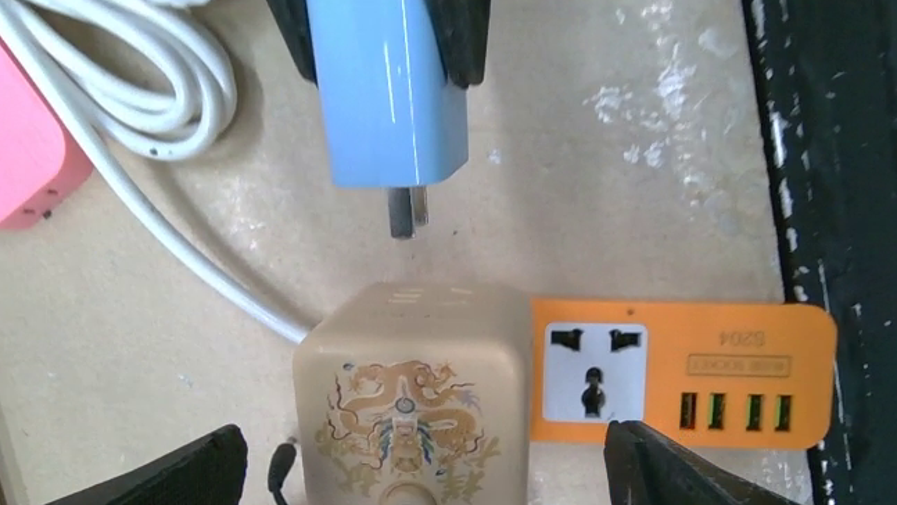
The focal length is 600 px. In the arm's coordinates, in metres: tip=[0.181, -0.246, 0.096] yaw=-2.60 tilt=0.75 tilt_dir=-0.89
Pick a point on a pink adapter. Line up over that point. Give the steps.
Pink adapter: pixel (2, 158)
Where the gripper would land: (434, 431)
Error right in the picture ≈ -0.176 m
Error up in the picture ≈ 0.081 m
Picture right, in the arm's axes = (cos(yaw), sin(yaw)) = (cos(-2.60), sin(-2.60)) = (-0.857, -0.516)
Picture up, in the arm's axes = (-sin(yaw), cos(yaw)) = (0.516, -0.857)
Move = error right × picture right + error up × picture up = -0.176 × (-0.857, -0.516) + 0.081 × (0.516, -0.857) = (0.193, 0.021) m
Goal = tip + move = (0.181, -0.246) + (0.193, 0.021) = (0.374, -0.225) m
Length of the move = √(0.193² + 0.021²) = 0.194 m
Already lined up (within 0.02 m)? 0.194 ≥ 0.02, so no
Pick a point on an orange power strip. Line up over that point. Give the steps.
Orange power strip: pixel (732, 360)
Where the gripper would land: (434, 431)
Error right in the picture ≈ 0.089 m
Error up in the picture ≈ 0.012 m
Picture right, in the arm's axes = (cos(yaw), sin(yaw)) = (cos(-2.60), sin(-2.60)) = (-0.857, -0.516)
Picture up, in the arm's axes = (-sin(yaw), cos(yaw)) = (0.516, -0.857)
Move = error right × picture right + error up × picture up = 0.089 × (-0.857, -0.516) + 0.012 × (0.516, -0.857) = (-0.070, -0.056) m
Goal = tip + move = (0.181, -0.246) + (-0.070, -0.056) = (0.111, -0.302) m
Length of the move = √((-0.070)² + (-0.056)²) = 0.090 m
Already lined up (within 0.02 m)? 0.090 ≥ 0.02, so no
